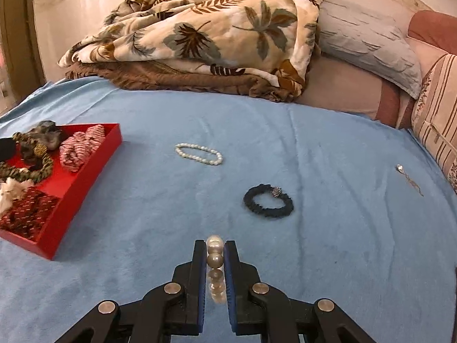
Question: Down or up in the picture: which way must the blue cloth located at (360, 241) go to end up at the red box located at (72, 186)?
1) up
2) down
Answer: 1

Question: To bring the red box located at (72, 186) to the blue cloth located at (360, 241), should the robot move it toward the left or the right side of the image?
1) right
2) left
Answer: 1

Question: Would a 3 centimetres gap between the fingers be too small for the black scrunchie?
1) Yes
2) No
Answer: 1

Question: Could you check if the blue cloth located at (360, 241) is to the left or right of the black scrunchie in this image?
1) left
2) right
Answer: 2

